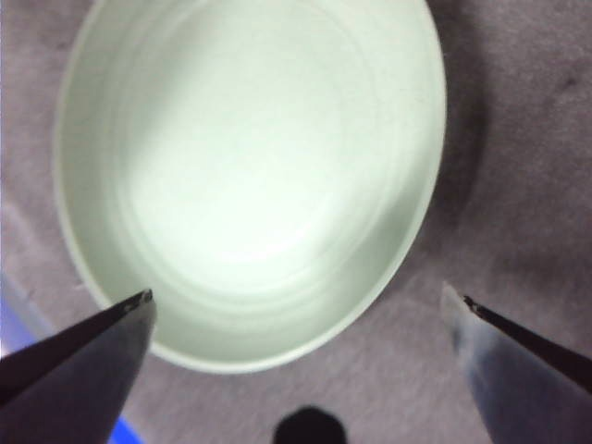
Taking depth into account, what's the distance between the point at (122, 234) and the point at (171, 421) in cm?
about 10.4 cm
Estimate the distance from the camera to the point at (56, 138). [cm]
about 22.5 cm
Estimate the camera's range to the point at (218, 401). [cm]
about 21.3 cm
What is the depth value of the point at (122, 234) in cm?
about 22.8 cm
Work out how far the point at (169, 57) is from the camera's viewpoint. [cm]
about 22.2 cm
